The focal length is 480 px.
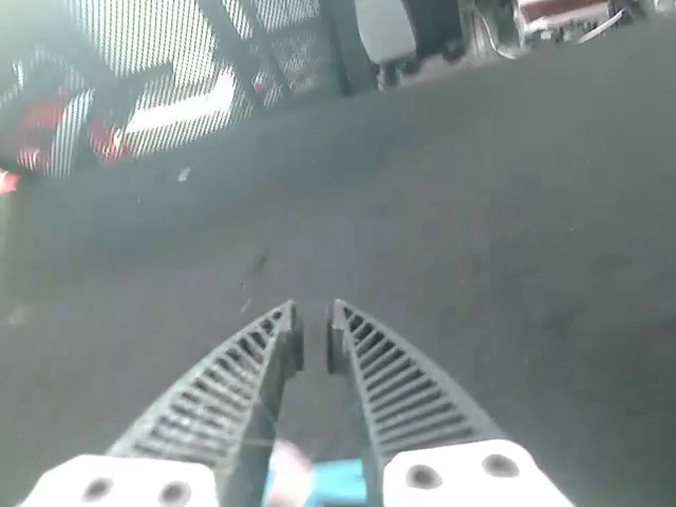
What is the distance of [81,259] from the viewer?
1.400 feet

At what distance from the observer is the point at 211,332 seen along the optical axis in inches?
12.67

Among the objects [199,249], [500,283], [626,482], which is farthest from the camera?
[199,249]

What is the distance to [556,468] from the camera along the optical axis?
208 mm

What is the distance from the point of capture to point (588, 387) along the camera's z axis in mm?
222

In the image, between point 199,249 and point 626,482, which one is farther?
point 199,249

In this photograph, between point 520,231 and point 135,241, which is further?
point 135,241

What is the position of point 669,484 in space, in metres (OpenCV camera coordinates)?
(0.135, 0.095, 0.190)

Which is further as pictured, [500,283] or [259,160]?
[259,160]

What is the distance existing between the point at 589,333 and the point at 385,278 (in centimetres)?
11.5

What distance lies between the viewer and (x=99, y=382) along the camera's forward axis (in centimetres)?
33.0

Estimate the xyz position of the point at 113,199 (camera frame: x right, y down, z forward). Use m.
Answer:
(-0.214, -0.048, 0.468)

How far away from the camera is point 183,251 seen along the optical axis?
38.4 centimetres

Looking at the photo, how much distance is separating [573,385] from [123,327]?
29.7 cm

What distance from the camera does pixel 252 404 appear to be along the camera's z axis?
0.317 feet

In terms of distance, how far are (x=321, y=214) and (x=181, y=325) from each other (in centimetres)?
12.7

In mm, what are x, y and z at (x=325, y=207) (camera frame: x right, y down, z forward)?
(-5, -30, 357)

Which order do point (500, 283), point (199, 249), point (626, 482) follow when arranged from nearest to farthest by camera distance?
1. point (626, 482)
2. point (500, 283)
3. point (199, 249)

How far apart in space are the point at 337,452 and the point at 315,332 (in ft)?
0.239

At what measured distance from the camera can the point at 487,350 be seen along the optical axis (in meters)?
0.249

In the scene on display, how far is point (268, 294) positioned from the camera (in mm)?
325

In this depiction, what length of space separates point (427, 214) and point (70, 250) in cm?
32.7

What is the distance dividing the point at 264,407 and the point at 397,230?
229 millimetres
